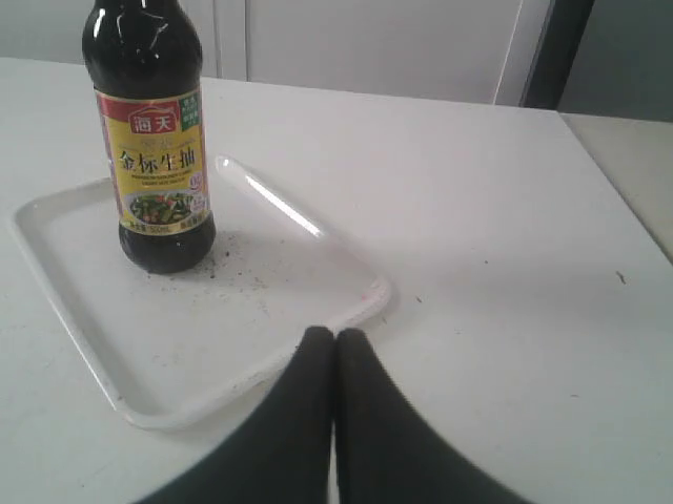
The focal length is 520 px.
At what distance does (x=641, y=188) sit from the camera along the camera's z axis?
538mm

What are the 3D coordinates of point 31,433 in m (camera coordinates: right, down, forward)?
(-0.158, 0.106, 0.272)

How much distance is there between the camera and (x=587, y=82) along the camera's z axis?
938 millimetres

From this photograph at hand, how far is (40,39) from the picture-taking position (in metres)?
1.11

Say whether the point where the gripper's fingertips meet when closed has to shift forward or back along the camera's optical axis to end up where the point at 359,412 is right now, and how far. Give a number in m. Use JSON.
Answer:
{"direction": "back", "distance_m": 0.038}

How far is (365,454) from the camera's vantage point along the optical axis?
70mm

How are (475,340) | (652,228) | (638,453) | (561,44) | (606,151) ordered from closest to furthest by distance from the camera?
(638,453), (475,340), (652,228), (606,151), (561,44)

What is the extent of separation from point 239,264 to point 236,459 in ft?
1.09

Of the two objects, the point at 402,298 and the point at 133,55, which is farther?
the point at 402,298

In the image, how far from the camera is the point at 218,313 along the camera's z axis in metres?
0.35

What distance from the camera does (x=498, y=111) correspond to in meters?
0.69

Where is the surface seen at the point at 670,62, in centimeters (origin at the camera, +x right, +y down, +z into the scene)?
(54.7, -27.3, 85.4)

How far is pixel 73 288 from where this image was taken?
36.3 centimetres

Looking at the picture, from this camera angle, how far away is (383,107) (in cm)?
68.1

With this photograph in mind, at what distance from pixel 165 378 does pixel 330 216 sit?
0.21 metres

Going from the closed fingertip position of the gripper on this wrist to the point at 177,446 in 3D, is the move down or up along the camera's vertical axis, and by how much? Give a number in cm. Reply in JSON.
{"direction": "down", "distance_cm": 8.1}

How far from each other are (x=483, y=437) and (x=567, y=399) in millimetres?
63

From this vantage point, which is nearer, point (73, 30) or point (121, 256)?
point (121, 256)

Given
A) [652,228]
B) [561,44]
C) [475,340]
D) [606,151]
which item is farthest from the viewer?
[561,44]

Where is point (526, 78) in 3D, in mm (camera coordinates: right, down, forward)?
(368, -291, 1006)

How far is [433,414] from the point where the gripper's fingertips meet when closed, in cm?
19.8

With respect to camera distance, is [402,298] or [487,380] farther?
[402,298]

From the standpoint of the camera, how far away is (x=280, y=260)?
40.0cm

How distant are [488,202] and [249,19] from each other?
74.3cm

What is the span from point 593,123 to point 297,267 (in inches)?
19.51

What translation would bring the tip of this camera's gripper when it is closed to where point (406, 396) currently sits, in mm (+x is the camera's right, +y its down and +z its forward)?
(42, 66, 183)

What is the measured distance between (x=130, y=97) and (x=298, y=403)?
0.26m
